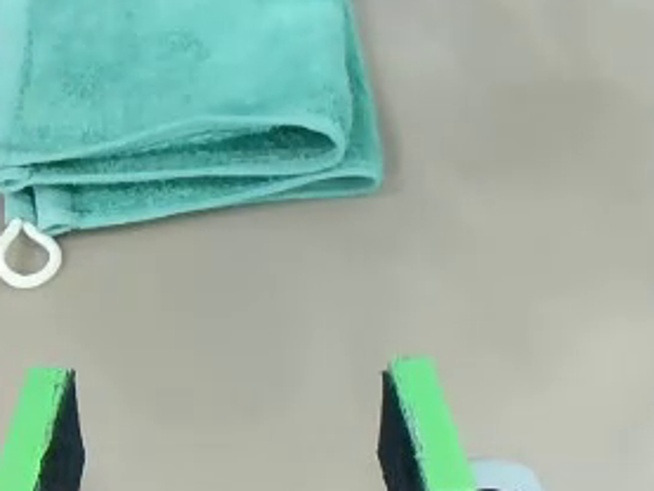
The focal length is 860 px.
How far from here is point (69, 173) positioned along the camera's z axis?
36.2 centimetres

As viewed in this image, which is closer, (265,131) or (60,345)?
(60,345)

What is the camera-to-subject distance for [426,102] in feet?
1.356

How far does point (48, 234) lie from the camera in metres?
0.363

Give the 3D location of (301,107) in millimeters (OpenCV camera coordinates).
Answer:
(-11, -60, 372)

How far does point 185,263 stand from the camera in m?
0.366

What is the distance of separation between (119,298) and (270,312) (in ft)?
0.211

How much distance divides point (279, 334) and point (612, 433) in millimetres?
149

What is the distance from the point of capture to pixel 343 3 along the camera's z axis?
1.357 feet

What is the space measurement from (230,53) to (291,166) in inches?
2.61

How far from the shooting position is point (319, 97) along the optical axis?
0.375m

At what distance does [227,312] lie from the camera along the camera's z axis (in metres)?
0.358

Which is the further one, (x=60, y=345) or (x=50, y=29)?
(x=50, y=29)

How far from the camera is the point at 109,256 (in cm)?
36.3

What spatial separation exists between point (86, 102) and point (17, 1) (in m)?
0.072

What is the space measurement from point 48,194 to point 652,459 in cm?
28.9

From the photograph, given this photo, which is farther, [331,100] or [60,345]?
[331,100]

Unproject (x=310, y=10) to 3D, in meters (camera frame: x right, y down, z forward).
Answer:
(-0.007, -0.113, 0.404)

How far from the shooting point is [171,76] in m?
0.392

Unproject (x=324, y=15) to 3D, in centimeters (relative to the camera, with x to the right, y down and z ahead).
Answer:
(0.0, -10.9, 40.0)

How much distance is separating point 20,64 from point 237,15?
10.9 centimetres
